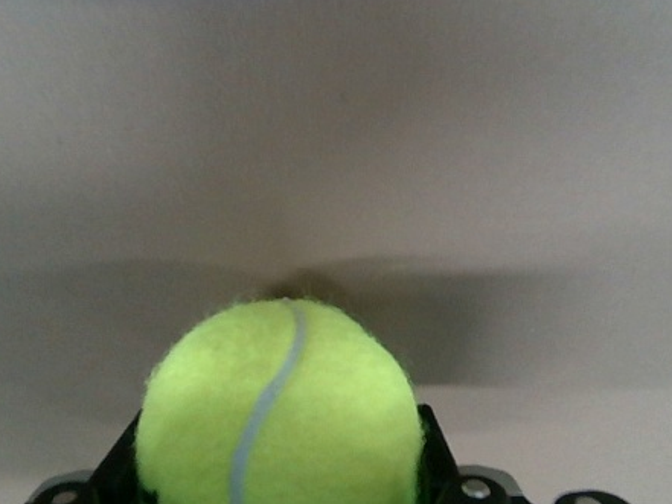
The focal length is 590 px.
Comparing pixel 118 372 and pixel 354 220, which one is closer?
pixel 354 220

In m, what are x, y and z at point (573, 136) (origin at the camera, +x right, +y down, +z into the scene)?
(0.050, -0.024, 0.123)

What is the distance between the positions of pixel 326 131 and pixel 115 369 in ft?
0.34

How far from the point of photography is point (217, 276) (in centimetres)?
15.3

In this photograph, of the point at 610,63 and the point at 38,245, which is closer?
the point at 610,63

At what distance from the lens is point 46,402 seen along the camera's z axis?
0.625 ft

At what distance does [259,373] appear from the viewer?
0.12 m

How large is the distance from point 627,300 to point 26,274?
0.512 ft

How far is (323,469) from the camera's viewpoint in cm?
11.7

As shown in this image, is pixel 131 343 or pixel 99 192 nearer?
pixel 99 192

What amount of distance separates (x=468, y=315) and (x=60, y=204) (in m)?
0.11

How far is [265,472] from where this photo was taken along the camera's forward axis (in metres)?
0.12

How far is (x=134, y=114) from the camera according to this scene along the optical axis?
127 millimetres

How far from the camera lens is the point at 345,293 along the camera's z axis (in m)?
0.15

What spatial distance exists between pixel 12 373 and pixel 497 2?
6.83 inches

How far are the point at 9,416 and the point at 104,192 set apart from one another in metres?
0.10

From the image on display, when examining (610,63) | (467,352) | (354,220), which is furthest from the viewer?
(467,352)

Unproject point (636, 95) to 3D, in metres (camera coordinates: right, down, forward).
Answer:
(0.060, -0.031, 0.116)

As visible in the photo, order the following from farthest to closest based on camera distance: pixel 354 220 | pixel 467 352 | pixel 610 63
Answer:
pixel 467 352, pixel 354 220, pixel 610 63

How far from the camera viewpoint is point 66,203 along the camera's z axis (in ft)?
0.47

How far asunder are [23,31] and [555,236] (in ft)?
0.41

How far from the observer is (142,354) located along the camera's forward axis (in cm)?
17.3

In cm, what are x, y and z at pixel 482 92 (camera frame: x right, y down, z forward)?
(3.0, -3.3, 11.8)
